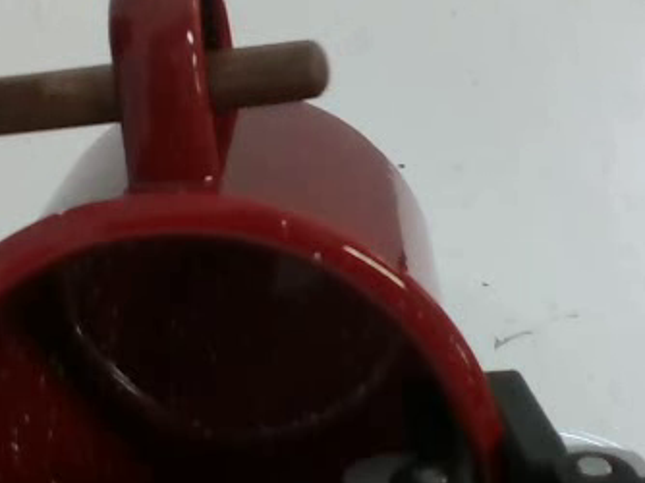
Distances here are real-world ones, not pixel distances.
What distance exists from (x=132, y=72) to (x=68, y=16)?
1.143 ft

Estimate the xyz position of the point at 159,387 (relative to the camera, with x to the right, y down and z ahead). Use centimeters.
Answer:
(-3.4, 3.0, 23.8)

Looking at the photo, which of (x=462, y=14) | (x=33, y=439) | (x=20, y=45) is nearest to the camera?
(x=33, y=439)

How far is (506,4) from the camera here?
606 mm

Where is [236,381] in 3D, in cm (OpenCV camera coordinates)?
(-1.8, 2.9, 23.9)

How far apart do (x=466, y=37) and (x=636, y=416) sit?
205mm

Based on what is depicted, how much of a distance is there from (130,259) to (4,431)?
42mm

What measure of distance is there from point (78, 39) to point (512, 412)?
13.90 inches

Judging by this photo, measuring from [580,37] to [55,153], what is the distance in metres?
0.295

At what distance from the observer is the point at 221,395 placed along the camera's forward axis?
240 mm

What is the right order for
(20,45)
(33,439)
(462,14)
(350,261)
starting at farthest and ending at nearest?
(462,14)
(20,45)
(33,439)
(350,261)

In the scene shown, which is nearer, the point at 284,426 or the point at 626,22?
the point at 284,426

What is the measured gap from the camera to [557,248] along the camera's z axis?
0.519 metres

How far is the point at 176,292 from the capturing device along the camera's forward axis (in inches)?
9.10

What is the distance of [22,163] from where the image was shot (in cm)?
44.1

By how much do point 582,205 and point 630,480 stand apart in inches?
15.79

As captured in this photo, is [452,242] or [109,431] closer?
[109,431]

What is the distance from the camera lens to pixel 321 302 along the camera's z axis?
232mm

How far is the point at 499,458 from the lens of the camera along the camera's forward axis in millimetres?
170

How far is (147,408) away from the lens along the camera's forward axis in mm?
238

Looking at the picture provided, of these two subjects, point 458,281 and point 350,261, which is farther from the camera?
point 458,281

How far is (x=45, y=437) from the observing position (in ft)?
0.703

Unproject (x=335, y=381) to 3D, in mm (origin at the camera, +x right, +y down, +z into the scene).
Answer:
(3, 29, 239)
